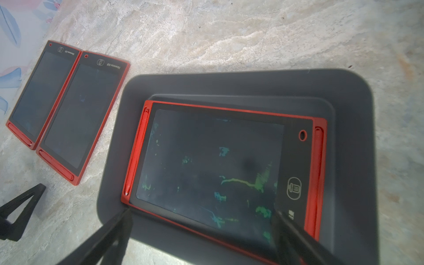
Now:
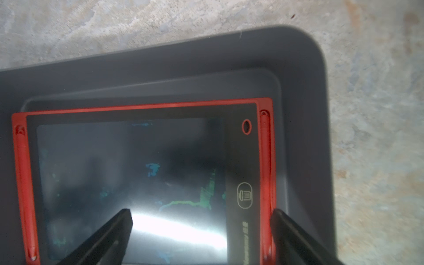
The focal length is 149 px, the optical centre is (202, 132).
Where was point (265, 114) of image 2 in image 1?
[319, 130]
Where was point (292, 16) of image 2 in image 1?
[349, 66]
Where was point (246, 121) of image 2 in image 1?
[303, 131]
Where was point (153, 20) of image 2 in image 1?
[242, 59]
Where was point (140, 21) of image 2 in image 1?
[233, 59]
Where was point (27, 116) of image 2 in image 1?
[153, 103]
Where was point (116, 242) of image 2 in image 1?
on the gripper
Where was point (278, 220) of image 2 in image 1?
on the gripper
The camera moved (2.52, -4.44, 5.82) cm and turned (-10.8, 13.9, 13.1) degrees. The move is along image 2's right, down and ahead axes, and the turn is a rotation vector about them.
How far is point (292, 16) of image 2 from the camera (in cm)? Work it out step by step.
Match in image 1: (349, 66)
Lens distortion: small, but non-square pixels can throw off triangulation
Depth ≈ 12.5 cm
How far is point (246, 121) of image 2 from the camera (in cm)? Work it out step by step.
Match in image 1: (303, 131)
Lens distortion: small
Corrected for the turn = (303, 131) rotated by (10.8, -13.9, -13.1) degrees = (254, 87)
Disparity in y = 87 − 121 = -34 px
Pixels from centre = 87 − 132 = -45 px
Depth = (focal length × move down − pixels from centre × move ahead) ÷ disparity = (149 × (-4.44) − (-45) × 5.82) ÷ (-34) = (-661.56 − (-261.9)) ÷ (-34) = -399.66 ÷ (-34) = 11.8 cm
